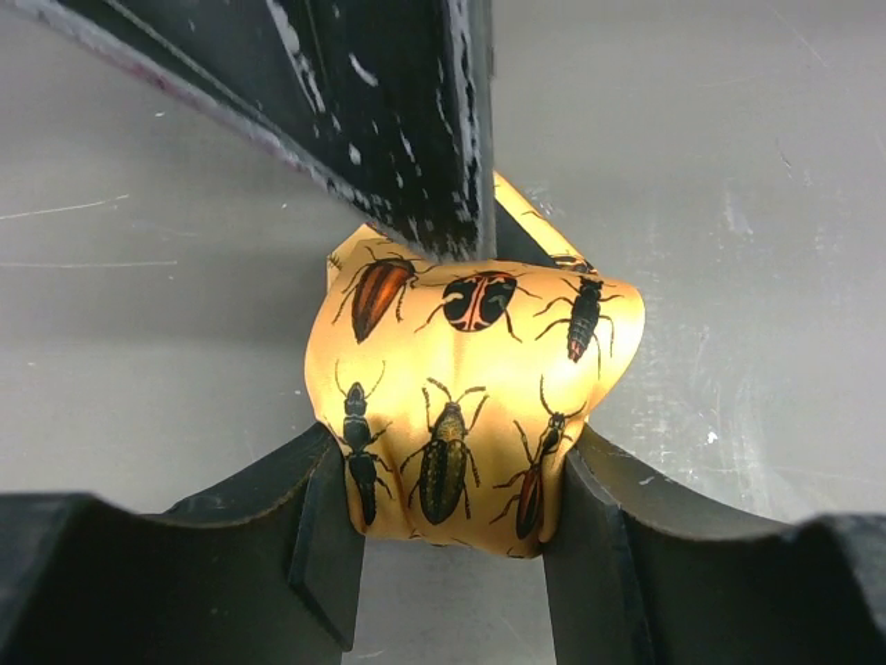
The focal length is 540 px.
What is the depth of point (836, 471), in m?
0.150
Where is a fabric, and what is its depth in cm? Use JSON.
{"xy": [457, 380], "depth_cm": 9.3}
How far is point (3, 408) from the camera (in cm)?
16.5
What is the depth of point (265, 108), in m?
0.074
